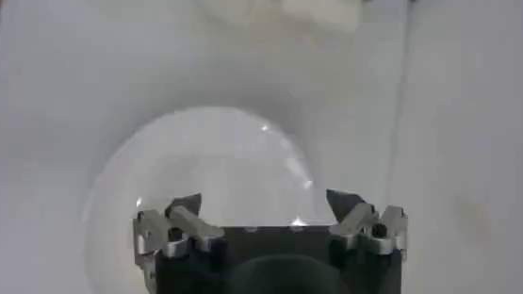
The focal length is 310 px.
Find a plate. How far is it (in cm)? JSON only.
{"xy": [204, 174], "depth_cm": 41.4}
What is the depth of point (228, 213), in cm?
42.7
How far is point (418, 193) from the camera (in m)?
0.494
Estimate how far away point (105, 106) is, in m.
0.373
